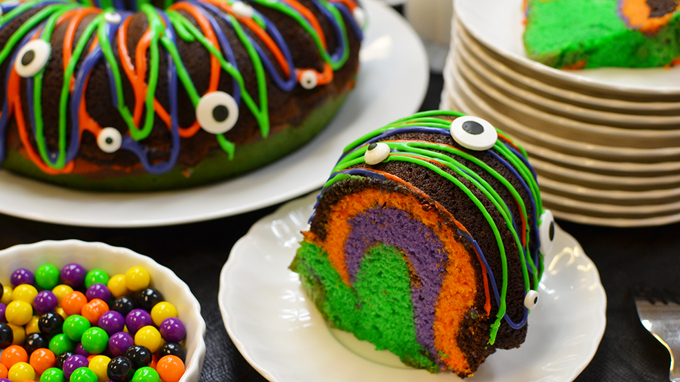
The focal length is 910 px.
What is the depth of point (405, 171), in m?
0.355
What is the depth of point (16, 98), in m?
0.436
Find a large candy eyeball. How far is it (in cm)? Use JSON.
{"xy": [474, 133], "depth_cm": 36.8}
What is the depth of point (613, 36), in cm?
43.5
